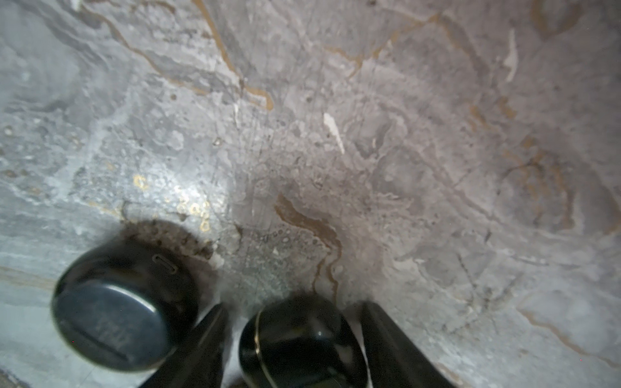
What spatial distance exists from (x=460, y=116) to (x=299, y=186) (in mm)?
56

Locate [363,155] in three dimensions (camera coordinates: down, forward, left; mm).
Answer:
(-11, 74, -22)

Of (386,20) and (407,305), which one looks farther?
(407,305)

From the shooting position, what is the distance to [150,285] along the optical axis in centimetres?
7.3

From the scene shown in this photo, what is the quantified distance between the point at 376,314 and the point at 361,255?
0.070 ft

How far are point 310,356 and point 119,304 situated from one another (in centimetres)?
6.7

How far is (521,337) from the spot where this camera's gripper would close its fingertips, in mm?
101

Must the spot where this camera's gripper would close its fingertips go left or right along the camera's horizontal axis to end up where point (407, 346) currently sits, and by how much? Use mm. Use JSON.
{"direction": "right", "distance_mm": 34}

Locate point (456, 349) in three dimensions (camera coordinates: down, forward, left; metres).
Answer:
(0.068, 0.101, -0.074)

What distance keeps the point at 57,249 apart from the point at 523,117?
0.583 feet

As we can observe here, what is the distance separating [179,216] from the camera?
0.082 m

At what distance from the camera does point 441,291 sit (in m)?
0.091

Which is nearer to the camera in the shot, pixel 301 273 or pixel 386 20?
pixel 386 20

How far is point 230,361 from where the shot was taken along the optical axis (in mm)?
108

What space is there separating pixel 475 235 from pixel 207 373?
4.29 inches

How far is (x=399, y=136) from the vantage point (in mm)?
72

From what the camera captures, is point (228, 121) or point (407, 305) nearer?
point (228, 121)

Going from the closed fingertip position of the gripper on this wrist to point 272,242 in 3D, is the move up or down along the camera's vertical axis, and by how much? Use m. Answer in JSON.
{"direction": "up", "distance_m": 0.032}

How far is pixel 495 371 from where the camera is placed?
105mm

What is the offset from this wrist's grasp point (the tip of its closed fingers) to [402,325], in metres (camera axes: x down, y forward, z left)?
(0.005, 0.002, -0.046)

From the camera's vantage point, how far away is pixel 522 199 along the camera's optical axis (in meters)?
0.078

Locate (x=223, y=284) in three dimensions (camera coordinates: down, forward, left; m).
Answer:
(0.037, 0.092, 0.032)

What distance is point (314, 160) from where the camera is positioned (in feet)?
0.245

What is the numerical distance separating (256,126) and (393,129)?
45 millimetres

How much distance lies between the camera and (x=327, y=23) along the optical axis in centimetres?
6.2
